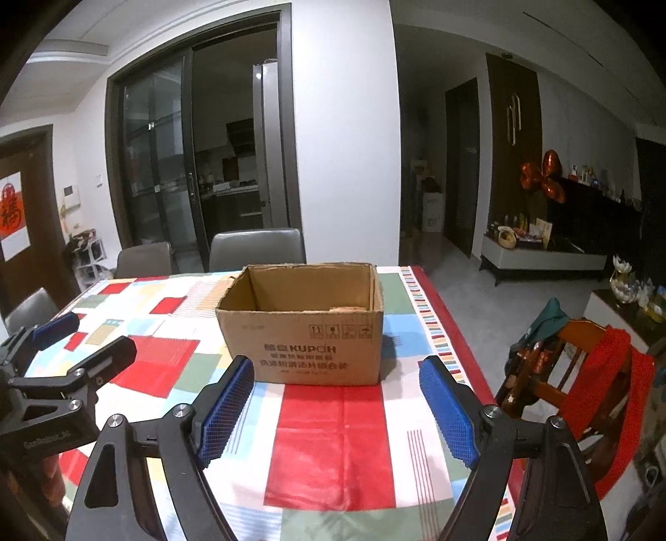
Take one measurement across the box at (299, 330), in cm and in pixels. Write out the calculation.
Actual size ≈ 20.0 cm
Edge pixels: (299, 264), (299, 383)
Size in the image = 383 − 264 = 119 px
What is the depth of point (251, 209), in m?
3.327
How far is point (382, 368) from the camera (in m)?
0.421
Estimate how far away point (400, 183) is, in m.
1.362
